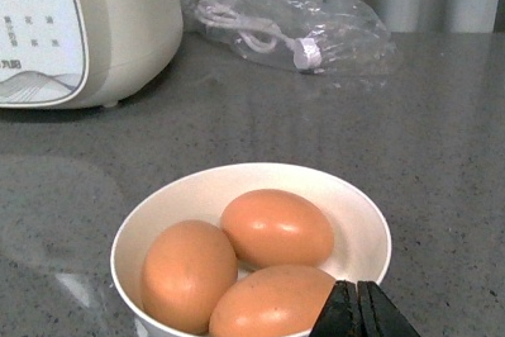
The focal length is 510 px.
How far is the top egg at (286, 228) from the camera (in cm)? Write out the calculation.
Actual size ≈ 5.3 cm
Endpoints: (222, 228), (332, 228)
Apparent size = 332 - 222 = 110 px
Distance = focal length · actual size / apparent size = 510 · 5.3 / 110 = 24.6 cm
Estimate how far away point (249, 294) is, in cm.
19.1
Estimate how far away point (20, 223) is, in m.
0.298
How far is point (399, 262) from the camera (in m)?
0.270
